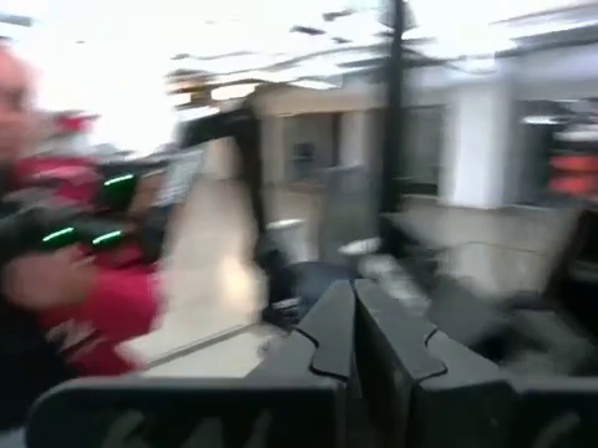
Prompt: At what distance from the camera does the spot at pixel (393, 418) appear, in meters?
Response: 0.071 m.

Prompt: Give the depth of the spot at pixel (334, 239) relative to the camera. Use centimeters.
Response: 228.7 cm.

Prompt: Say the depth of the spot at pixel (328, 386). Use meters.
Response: 0.035 m.

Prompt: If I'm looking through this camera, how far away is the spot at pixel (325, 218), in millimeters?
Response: 2327 mm.

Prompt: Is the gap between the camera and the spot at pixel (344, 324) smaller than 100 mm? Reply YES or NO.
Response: YES.

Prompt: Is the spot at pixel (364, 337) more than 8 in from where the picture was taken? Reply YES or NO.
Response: NO.

